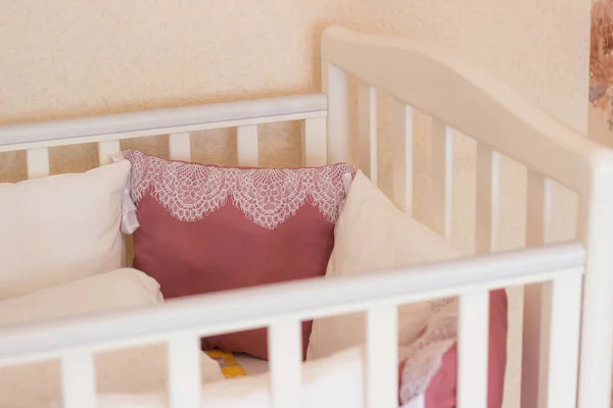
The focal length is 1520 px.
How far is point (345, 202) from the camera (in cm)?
220.1
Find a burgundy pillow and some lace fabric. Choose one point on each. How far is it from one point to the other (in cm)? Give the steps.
Burgundy pillow: pixel (232, 230), depth ≈ 223.0 cm
Lace fabric: pixel (238, 187), depth ≈ 224.3 cm
Offset across the image ≈ 6.4 cm
Depth offset = 224.3 − 223.0 = 1.3 cm
Total distance = √(offset across the image² + depth offset²) = √(6.4² + 1.3²) = 6.5 cm
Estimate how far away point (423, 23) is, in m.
2.486
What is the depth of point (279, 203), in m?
2.237
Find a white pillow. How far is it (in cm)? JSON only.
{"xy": [372, 253], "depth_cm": 205.2}
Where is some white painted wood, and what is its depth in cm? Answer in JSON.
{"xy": [465, 102], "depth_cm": 192.7}
